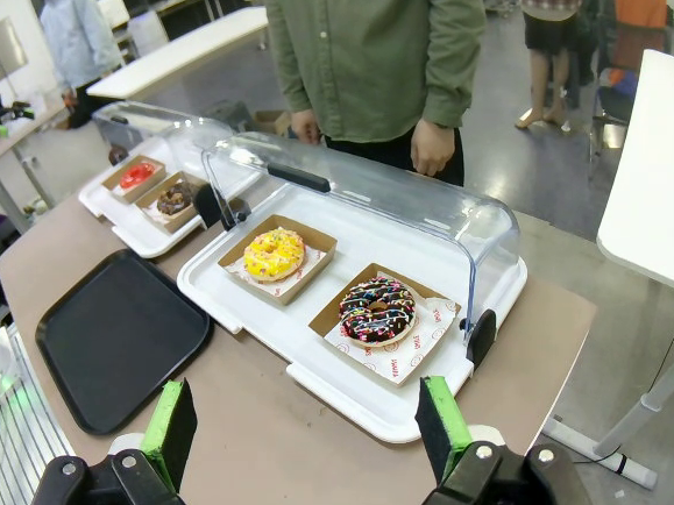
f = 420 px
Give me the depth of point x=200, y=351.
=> approx. 55.7 cm
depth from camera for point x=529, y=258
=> approx. 155.0 cm
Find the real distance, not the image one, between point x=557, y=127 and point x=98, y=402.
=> approx. 270.0 cm
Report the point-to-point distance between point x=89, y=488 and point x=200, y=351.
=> approx. 50.4 cm
